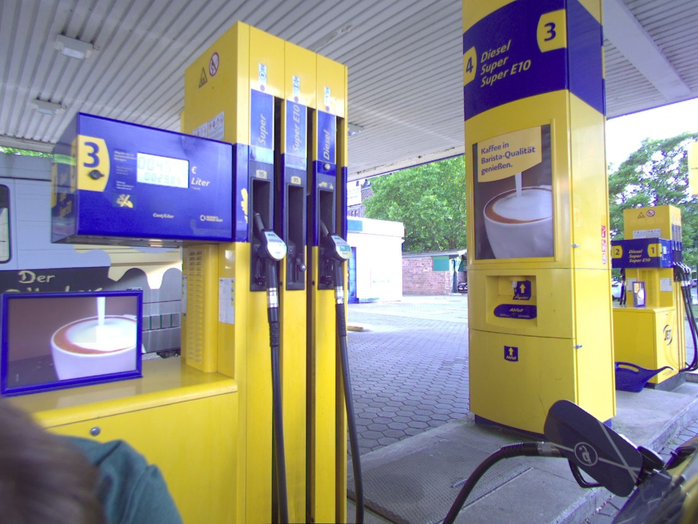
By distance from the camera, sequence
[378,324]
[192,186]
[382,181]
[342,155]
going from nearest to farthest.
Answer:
[192,186] → [342,155] → [378,324] → [382,181]

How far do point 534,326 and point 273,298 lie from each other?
10.9m

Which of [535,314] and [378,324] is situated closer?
[378,324]

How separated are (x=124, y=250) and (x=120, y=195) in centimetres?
397

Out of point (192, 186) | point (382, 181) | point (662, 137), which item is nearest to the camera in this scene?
point (192, 186)

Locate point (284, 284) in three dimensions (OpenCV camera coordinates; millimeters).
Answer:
(-3051, 1007, 20189)

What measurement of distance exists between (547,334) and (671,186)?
17.2m

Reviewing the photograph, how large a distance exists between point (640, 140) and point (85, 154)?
29.6 m

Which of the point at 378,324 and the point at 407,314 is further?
the point at 407,314

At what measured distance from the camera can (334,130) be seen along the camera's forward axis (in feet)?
6.38

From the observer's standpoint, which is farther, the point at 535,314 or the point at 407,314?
the point at 535,314

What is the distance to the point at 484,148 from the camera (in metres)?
3.77

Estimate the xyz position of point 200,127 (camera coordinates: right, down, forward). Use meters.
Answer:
(-0.48, -0.42, 1.36)

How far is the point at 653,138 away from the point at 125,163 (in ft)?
94.7

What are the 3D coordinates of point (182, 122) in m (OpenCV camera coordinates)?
(-0.51, -0.41, 1.28)

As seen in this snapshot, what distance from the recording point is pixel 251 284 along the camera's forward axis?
21.1 m

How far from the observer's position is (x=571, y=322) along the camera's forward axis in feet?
50.0

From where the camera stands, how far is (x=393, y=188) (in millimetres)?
40539

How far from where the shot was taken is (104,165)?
1300mm

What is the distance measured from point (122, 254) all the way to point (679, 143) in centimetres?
2811

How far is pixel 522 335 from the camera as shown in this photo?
11.2 metres

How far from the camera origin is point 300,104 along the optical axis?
155 centimetres

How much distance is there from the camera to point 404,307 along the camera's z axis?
2131 cm
